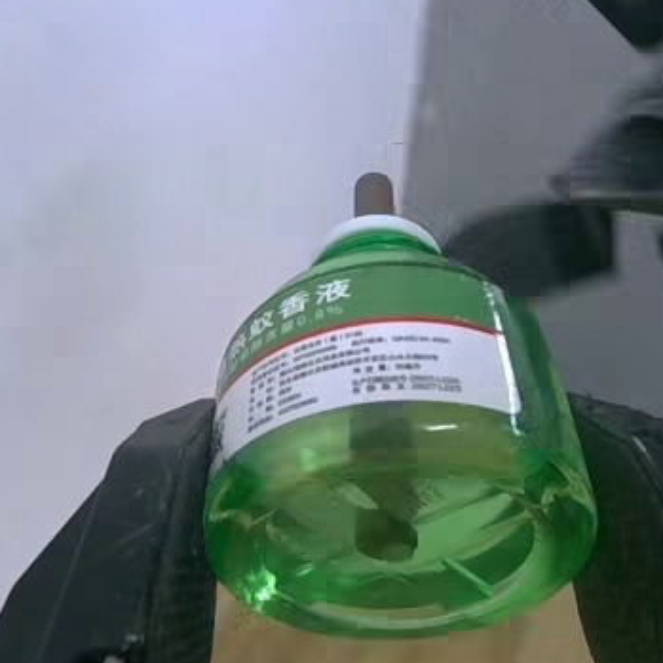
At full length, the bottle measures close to 5.6 cm.
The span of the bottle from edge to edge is 3.8 cm.
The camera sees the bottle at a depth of 6.9 cm.
